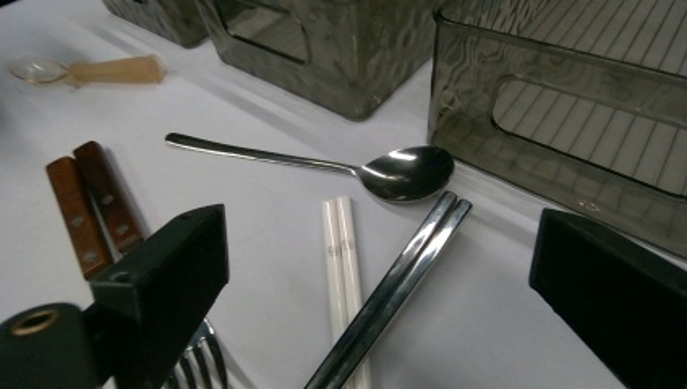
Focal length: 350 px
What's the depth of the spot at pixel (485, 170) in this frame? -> 0.188 m
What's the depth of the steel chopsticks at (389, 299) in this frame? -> 0.150 m
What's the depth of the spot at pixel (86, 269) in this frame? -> 0.169 m
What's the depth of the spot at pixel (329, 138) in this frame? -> 0.218 m
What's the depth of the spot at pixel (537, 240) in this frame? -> 0.091 m
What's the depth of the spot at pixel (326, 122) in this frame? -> 0.227 m
